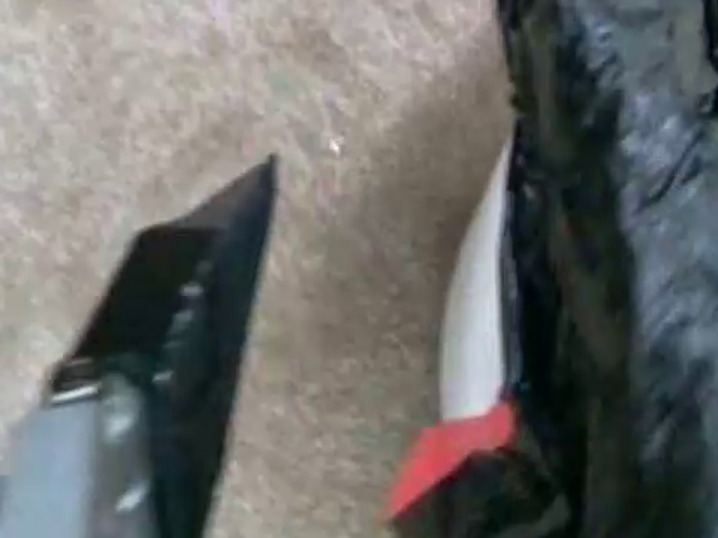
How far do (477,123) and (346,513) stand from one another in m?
0.16

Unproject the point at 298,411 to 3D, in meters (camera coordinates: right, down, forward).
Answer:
(-0.026, 0.046, 0.320)

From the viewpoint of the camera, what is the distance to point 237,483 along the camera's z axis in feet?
1.02

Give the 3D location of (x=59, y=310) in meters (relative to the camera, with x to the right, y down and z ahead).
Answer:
(-0.124, 0.012, 0.311)

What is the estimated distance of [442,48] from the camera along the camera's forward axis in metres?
0.37

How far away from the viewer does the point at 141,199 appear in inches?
12.87

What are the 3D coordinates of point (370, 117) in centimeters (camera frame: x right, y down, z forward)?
(0.6, -5.6, 35.6)

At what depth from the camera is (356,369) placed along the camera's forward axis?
0.33 meters

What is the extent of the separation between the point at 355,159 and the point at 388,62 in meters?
0.04

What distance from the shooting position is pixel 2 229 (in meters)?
0.31

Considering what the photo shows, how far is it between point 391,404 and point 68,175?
0.524 ft

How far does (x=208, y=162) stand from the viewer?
33.6 cm

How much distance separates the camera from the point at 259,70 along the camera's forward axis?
349 millimetres

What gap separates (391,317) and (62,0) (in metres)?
0.19

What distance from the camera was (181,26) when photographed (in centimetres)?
34.6

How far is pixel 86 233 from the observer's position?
31.9 cm
